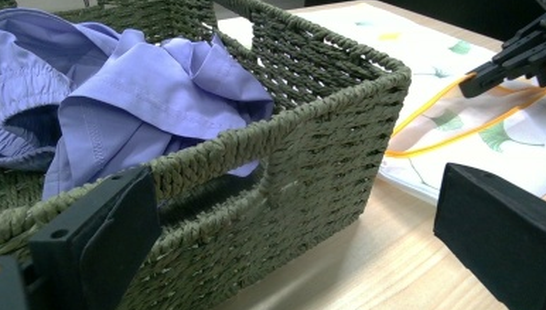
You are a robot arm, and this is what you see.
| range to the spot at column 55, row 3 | 116.4 cm |
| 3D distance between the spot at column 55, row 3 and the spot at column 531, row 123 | 149.8 cm |
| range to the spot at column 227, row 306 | 18.5 cm |
